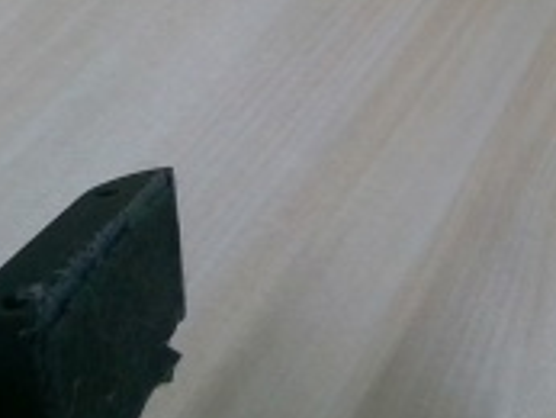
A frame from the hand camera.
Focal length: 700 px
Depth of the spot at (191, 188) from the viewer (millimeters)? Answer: roughly 148 millimeters
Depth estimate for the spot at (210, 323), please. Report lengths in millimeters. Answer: roughly 136 millimeters
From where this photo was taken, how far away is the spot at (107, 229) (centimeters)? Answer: roughly 8.0 centimeters
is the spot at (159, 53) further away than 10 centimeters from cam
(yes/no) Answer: yes
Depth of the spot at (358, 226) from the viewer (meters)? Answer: roughly 0.148 meters
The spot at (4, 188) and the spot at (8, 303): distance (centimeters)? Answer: roughly 8.0 centimeters
